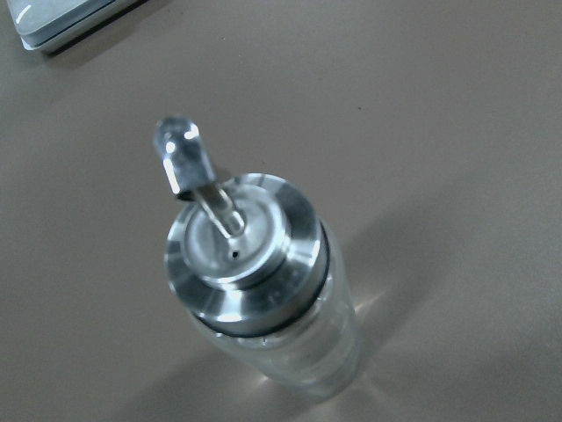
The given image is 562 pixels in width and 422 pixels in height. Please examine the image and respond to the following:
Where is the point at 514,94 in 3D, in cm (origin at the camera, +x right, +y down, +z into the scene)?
(18.3, -9.1, 31.9)

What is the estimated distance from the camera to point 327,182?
1.057ft

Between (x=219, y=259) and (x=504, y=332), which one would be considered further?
(x=504, y=332)

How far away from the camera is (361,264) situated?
0.931 feet

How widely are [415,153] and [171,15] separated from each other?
0.34 meters

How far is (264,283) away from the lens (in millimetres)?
120

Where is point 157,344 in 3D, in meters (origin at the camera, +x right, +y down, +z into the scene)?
(-0.089, 0.096, 0.291)

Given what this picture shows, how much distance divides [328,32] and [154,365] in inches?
13.26

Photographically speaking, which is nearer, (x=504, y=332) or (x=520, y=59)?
(x=504, y=332)

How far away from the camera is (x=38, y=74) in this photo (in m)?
0.49

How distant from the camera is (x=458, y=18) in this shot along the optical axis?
372 mm

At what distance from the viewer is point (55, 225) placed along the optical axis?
0.37m

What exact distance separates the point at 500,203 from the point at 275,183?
0.21 meters

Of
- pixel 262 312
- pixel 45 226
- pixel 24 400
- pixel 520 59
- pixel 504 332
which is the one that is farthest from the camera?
pixel 45 226

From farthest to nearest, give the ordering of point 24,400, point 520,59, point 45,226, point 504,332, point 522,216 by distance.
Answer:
point 45,226
point 520,59
point 24,400
point 522,216
point 504,332

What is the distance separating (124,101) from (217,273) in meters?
0.37

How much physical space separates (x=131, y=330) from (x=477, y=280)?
244 mm

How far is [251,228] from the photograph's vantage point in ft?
0.40

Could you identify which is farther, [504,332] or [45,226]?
[45,226]

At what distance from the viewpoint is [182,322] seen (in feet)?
0.97

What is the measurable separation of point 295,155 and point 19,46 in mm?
440

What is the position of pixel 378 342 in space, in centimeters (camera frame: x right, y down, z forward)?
(6.1, 8.4, 25.7)

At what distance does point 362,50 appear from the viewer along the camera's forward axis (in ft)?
1.25
